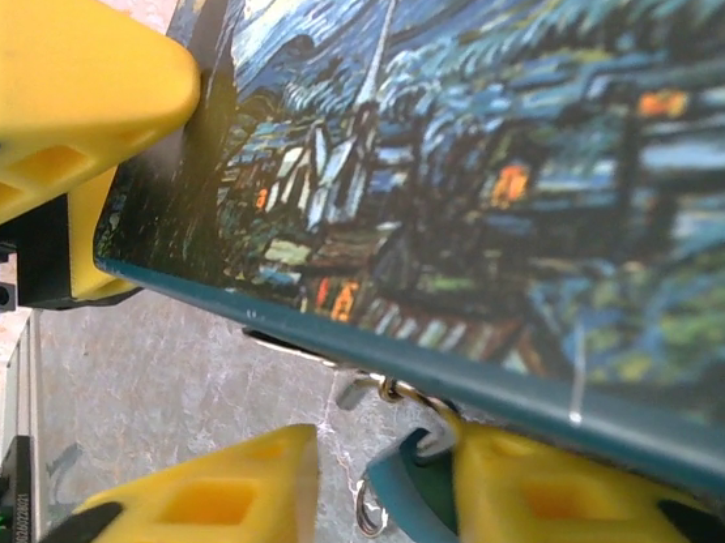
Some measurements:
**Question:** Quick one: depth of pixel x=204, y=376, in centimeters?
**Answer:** 22.8 centimeters

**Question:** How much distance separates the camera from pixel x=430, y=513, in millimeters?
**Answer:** 95 millimeters

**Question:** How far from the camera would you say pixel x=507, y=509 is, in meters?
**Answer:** 0.063 meters

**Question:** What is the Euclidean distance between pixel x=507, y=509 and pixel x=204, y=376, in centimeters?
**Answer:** 18.7 centimeters

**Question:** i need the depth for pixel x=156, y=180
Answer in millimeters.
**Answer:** 104 millimeters

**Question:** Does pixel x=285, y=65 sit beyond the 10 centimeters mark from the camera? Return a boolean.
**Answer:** False

